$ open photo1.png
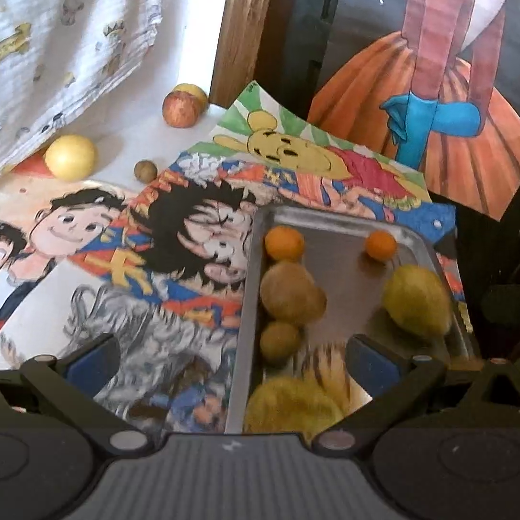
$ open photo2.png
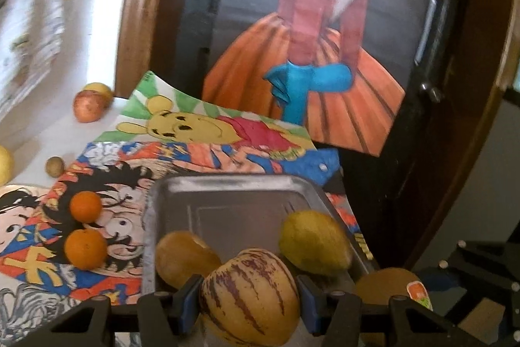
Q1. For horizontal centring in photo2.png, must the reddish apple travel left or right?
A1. right

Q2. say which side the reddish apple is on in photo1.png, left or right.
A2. left

